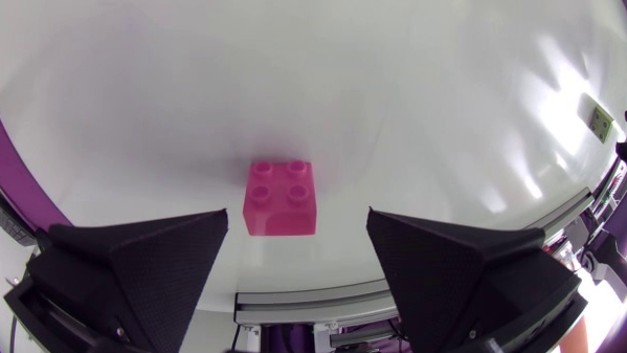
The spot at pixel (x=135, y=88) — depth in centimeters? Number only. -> 8.2
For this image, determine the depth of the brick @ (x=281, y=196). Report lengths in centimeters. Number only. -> 10.4
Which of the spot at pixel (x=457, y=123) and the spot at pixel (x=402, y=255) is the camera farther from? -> spot at pixel (x=457, y=123)
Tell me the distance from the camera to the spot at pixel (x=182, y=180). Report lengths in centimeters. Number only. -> 12.4
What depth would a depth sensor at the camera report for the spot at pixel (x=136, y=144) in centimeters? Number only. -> 10.3
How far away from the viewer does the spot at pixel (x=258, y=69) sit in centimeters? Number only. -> 8.6
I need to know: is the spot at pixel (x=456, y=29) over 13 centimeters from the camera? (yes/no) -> no
